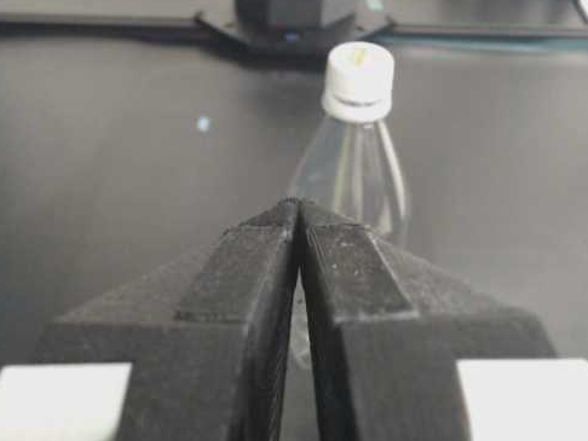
Prompt: is the point at (203, 105) closer than 90 centimetres to the camera
True or false?
Response: true

Prompt: Report the depth value at the point at (472, 255). In cm, please.
Response: It's 50.5 centimetres away.

Prompt: Say whether the point at (63, 103) is located less than 30 centimetres from the camera that shot this. True or false?
Response: false

Prompt: Need depth of the point at (40, 93) from the camera. In cm, please.
Response: Around 66.4 centimetres.

